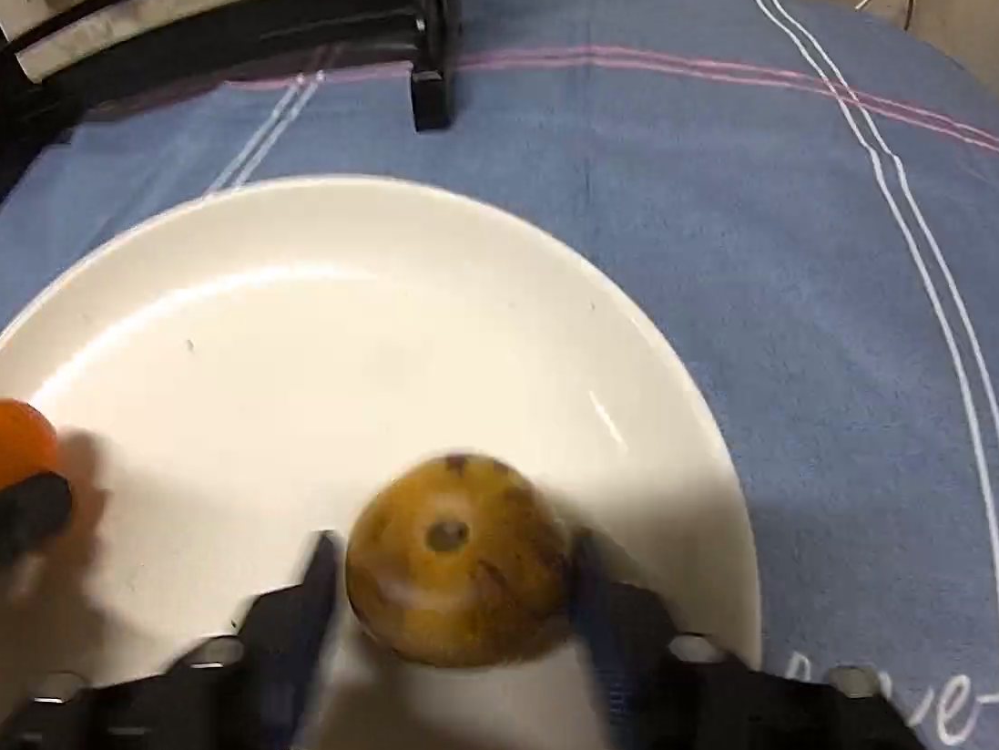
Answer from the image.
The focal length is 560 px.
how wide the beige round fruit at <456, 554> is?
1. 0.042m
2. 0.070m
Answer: 1
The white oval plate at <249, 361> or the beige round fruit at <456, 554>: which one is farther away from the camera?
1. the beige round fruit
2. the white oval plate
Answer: 2
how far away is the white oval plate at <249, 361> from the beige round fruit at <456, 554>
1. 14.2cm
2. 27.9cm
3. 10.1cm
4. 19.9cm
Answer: 3
